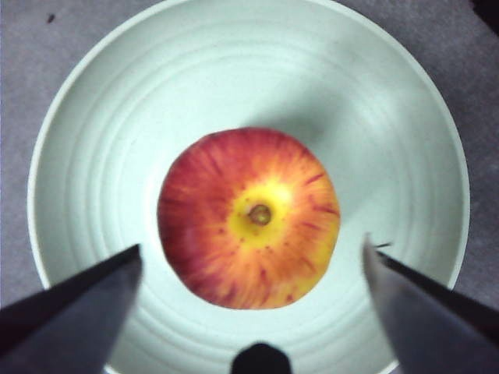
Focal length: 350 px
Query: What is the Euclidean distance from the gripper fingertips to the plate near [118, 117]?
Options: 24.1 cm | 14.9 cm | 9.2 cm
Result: 9.2 cm
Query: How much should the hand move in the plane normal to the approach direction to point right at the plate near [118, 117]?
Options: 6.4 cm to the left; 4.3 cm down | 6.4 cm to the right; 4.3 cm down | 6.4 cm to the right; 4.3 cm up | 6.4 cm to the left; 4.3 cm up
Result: 6.4 cm to the left; 4.3 cm up
